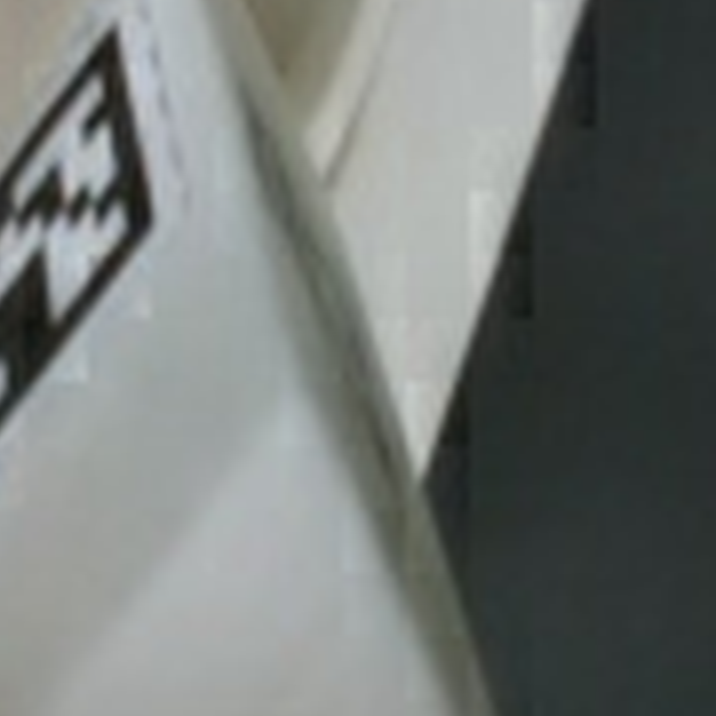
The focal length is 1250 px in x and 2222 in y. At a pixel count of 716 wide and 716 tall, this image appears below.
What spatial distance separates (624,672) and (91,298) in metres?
0.129

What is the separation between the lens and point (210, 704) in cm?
8.2

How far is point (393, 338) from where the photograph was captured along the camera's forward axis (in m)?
0.153

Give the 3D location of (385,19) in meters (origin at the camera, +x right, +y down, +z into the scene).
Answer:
(0.003, -0.022, 0.143)

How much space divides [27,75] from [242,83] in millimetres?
26

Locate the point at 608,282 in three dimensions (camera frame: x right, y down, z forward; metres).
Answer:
(0.037, -0.006, 0.190)

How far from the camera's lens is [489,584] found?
0.198 metres

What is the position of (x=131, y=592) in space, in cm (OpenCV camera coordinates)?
(-1.5, 0.9, 8.1)

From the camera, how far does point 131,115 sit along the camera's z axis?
104mm

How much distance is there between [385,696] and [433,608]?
0.011 metres

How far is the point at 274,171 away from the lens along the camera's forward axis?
10.3cm

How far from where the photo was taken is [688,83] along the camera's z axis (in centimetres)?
18.5

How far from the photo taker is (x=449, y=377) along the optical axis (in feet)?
0.510

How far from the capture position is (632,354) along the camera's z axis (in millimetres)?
193

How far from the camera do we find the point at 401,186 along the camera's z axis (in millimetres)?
149

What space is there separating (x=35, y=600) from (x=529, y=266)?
11.3 centimetres
